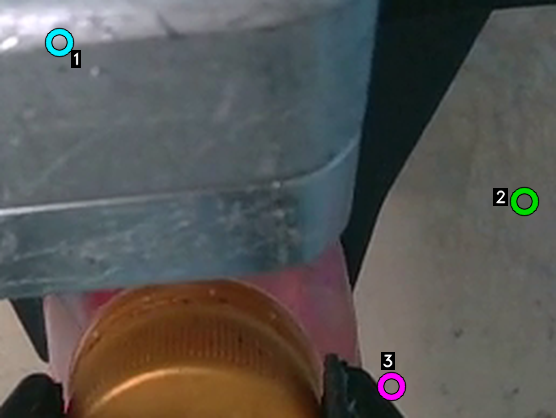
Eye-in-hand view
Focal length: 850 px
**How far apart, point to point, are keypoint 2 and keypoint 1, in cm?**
32.8 centimeters

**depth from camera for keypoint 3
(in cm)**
34.8 centimeters

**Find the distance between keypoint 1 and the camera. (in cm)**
3.9 centimeters

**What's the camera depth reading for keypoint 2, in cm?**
34.9 centimeters

